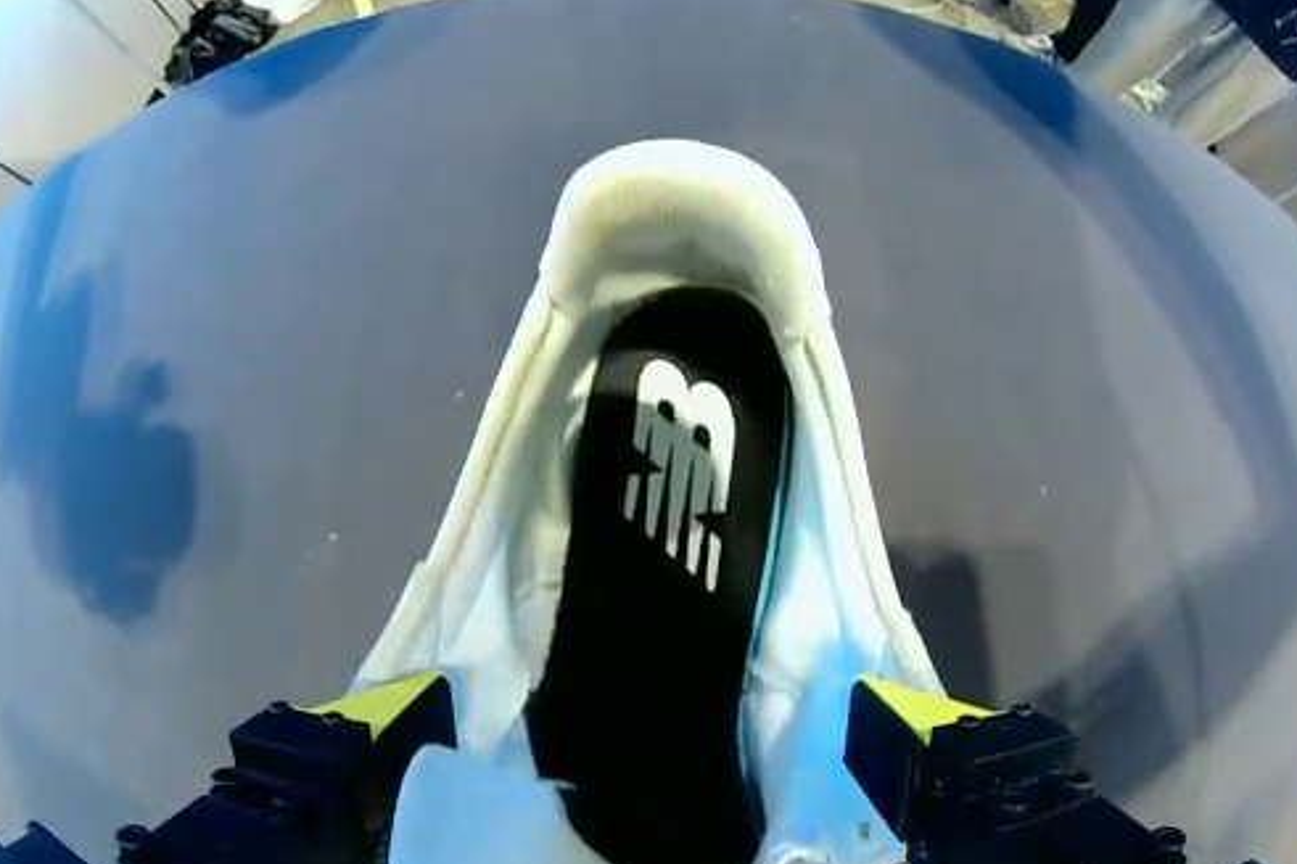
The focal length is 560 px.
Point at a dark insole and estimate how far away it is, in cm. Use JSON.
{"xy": [690, 405], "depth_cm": 15.0}
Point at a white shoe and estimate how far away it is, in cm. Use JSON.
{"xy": [648, 598], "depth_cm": 15.1}
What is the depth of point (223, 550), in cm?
19.3
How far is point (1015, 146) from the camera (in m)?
0.21
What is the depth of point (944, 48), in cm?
21.7
